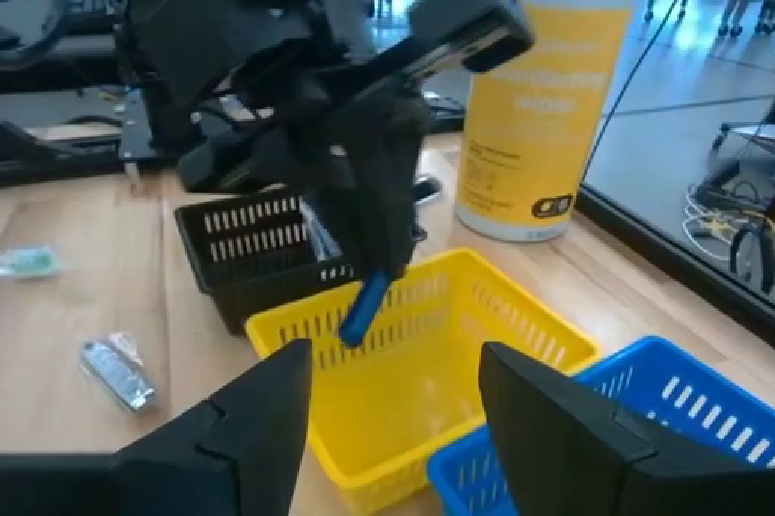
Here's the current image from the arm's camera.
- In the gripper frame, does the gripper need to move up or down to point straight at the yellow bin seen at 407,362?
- down
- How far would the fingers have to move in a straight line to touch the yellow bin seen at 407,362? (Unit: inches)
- 8.1in
